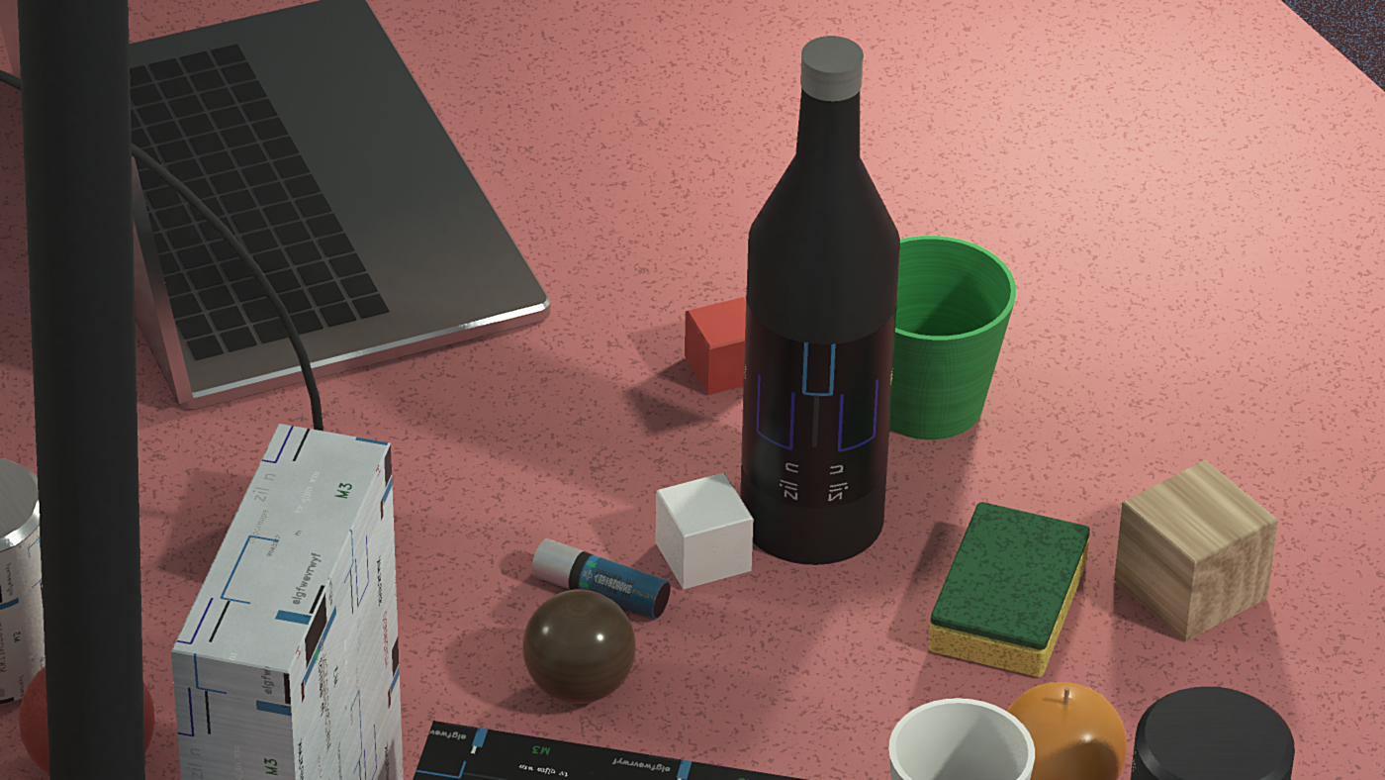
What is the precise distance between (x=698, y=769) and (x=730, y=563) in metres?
0.208

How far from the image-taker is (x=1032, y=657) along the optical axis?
2.271 m

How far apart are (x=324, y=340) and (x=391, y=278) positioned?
0.206 ft

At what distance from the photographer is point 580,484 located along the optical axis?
2386 mm

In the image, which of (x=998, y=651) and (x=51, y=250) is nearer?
(x=51, y=250)

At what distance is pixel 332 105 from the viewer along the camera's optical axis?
261.1 cm

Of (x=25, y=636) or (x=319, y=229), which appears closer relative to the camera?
(x=25, y=636)

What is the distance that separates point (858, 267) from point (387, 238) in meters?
0.393

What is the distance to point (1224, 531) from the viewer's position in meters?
2.283

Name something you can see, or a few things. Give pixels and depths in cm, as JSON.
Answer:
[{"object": "ball", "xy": [579, 646], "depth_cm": 222.4}]

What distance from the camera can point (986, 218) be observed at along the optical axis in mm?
2561

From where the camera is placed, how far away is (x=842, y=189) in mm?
2206

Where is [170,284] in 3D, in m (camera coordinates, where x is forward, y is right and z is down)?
(2.485, -0.287, -0.058)

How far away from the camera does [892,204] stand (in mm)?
2569

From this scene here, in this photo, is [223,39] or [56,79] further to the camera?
[223,39]

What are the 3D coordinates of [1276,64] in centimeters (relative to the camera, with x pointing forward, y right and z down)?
(267.5, 34.6, -19.3)

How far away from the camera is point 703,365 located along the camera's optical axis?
2435mm

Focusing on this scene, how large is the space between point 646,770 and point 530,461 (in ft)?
0.994
